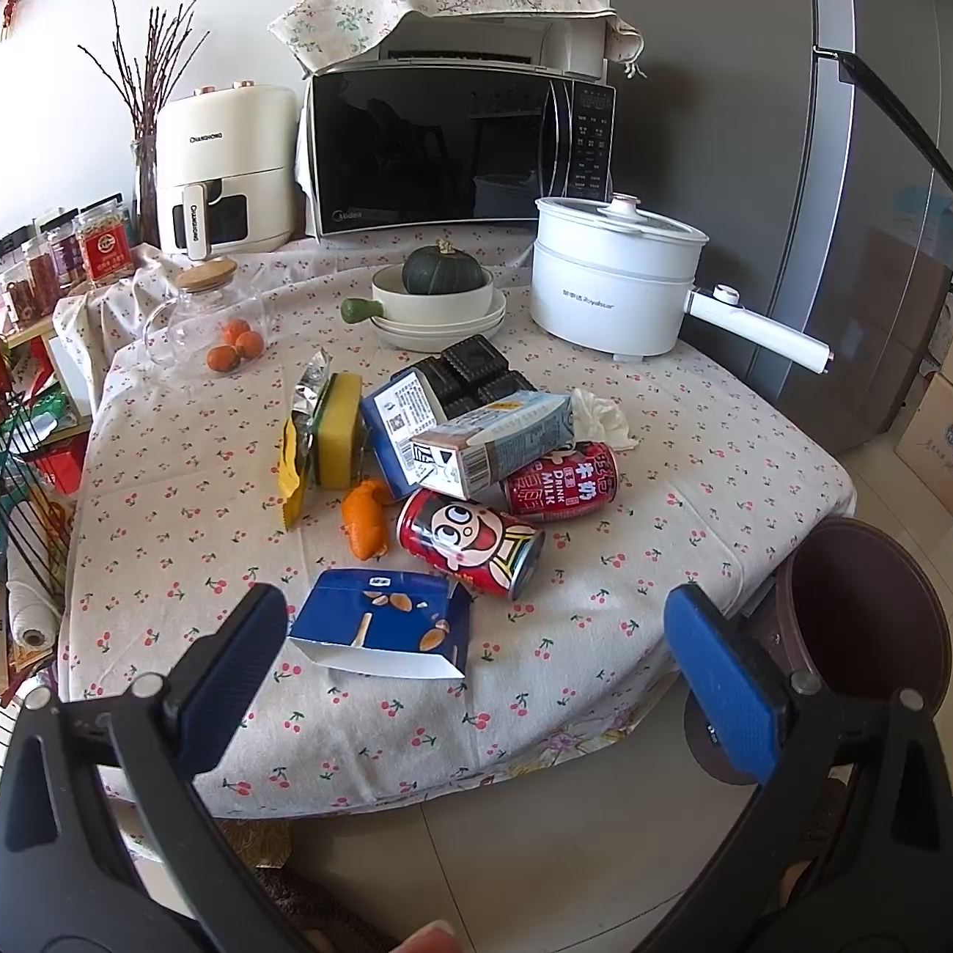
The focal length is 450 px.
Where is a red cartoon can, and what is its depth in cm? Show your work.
Location: (470, 542)
Edge pixels: (402, 513), (532, 569)
Apparent span = sqrt((532 - 402)^2 + (569 - 513)^2) = 142 px
Real span: about 8.9 cm
Depth = focal length * real span / apparent span = 450 * 8.9 / 142 = 28.2 cm
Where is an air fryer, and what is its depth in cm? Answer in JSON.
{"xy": [223, 168], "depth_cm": 47.8}
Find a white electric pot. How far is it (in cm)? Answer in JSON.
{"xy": [611, 281], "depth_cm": 47.5}
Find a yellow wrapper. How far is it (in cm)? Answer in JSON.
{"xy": [292, 456], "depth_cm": 30.7}
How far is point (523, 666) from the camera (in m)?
0.246
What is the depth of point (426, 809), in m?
0.405
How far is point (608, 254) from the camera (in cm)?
45.5
